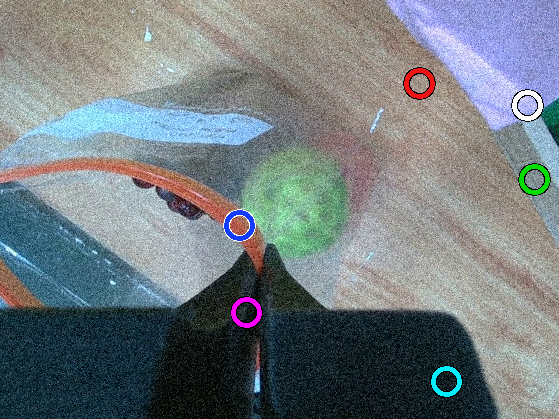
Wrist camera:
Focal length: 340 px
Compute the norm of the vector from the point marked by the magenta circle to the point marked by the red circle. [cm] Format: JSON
{"value_cm": 33.0}
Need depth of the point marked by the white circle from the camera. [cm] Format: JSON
{"value_cm": 14.1}
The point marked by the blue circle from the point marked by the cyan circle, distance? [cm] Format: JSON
{"value_cm": 10.3}
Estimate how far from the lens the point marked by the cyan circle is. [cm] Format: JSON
{"value_cm": 2.9}
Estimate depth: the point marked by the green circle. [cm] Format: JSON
{"value_cm": 31.5}
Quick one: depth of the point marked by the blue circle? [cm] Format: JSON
{"value_cm": 12.8}
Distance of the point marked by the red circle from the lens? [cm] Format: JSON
{"value_cm": 33.4}
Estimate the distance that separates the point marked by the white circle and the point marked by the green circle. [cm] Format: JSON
{"value_cm": 22.1}
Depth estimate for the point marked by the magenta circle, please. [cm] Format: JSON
{"value_cm": 7.9}
